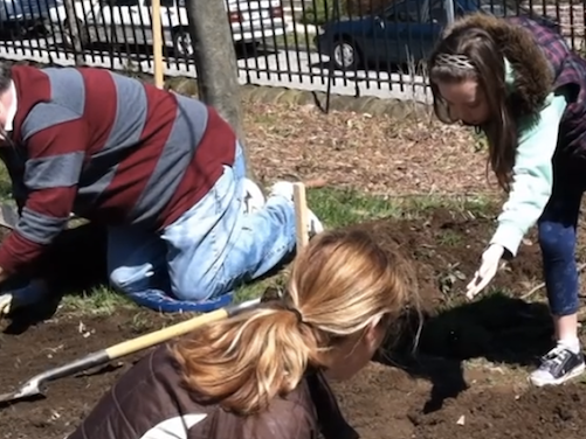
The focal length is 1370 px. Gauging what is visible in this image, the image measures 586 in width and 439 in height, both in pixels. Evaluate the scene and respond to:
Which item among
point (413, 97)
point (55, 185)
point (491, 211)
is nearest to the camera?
point (55, 185)

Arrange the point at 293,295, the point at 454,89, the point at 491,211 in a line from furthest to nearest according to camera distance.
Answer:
1. the point at 491,211
2. the point at 454,89
3. the point at 293,295

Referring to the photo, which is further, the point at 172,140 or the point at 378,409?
the point at 172,140

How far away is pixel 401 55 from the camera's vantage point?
1349cm

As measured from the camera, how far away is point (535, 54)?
14.6 ft

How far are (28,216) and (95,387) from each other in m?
0.73

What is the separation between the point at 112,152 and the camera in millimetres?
5792

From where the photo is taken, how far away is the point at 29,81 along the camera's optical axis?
556cm

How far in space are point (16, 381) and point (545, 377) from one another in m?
2.09

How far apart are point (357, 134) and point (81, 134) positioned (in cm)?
665

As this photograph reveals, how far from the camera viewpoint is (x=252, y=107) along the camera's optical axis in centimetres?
1323

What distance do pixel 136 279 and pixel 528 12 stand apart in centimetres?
706

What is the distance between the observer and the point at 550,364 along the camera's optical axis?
4.98m

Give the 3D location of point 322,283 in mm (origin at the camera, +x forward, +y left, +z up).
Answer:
(2691, -58, -125)

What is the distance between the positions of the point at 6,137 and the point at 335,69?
8.20 meters

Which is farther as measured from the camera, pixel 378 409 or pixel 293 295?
pixel 378 409

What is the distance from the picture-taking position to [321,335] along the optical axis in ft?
8.80

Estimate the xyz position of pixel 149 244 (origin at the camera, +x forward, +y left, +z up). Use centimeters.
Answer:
(619, 64, -11)

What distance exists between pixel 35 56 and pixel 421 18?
4881 mm

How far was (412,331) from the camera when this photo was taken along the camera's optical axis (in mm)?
5593

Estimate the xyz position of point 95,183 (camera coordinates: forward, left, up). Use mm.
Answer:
(5841, 822, 150)

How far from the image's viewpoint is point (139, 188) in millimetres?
5909

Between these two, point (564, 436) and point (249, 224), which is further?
point (249, 224)
